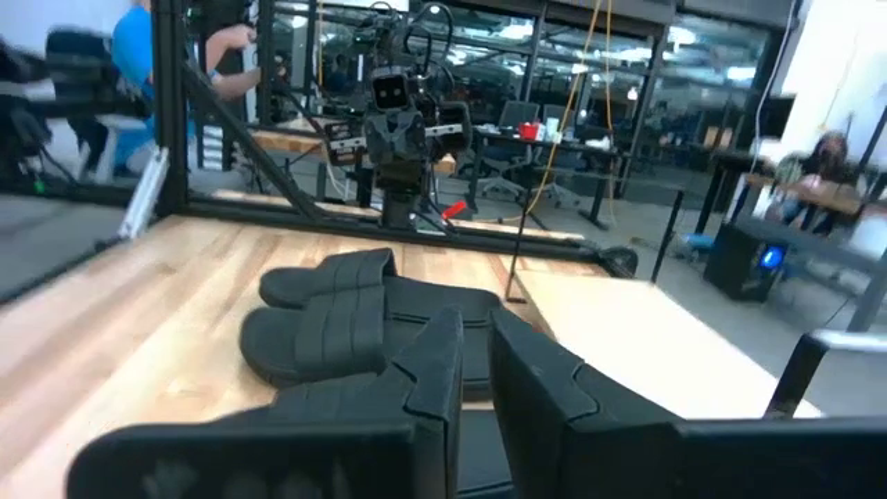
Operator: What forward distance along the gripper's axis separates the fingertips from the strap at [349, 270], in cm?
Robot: 35 centimetres
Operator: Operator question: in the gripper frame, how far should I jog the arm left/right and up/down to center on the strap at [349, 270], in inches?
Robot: 4 inches left, then 5 inches down
